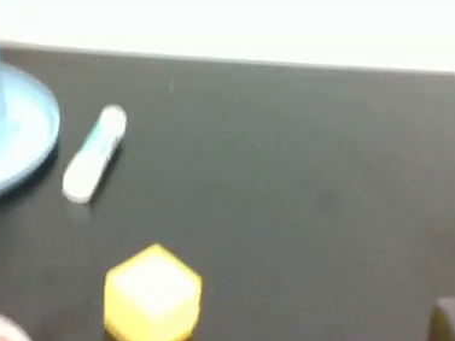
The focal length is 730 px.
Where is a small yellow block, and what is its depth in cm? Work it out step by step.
Pixel: (151, 290)
Edges: (114, 267), (189, 335)
Size in the image = sqrt((189 - 114)**2 + (335 - 267)**2) = 101 px
True size ~ 6.0 cm
Distance = focal length * true size / size in the image = 730 * 6.0 / 101 = 43.4 cm
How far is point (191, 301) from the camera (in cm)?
40.7
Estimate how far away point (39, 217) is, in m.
0.500
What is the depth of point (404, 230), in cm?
52.2
